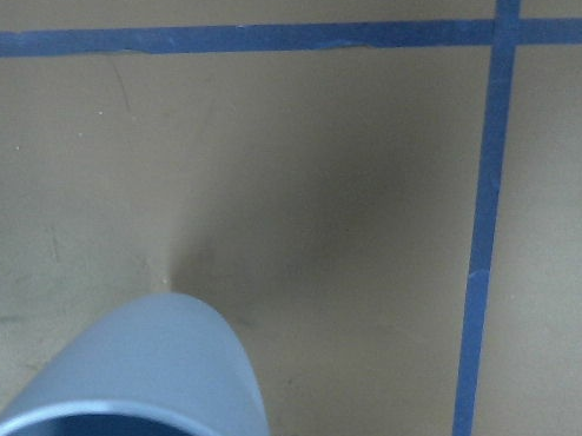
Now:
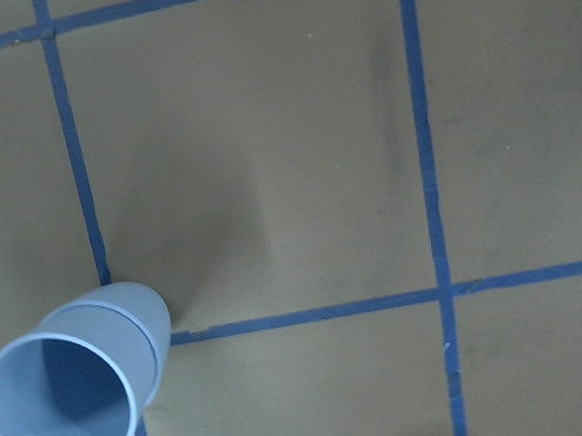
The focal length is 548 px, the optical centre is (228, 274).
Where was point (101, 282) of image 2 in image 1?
out of view
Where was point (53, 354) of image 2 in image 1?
out of view
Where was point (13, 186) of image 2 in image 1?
out of view
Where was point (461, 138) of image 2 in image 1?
[21, 346]
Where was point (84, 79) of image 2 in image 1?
out of view
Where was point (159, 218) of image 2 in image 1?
out of view
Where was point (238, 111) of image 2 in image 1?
out of view
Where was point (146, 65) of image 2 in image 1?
out of view
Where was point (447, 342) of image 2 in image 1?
out of view
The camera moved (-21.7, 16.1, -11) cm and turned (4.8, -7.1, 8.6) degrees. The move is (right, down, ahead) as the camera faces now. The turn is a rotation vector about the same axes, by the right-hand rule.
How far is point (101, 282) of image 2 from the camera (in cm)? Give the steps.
In image 1: out of view, so can't triangulate
Estimated depth: about 41.6 cm
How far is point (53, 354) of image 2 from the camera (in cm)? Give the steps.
In image 1: out of view, so can't triangulate
Estimated depth: about 34.2 cm
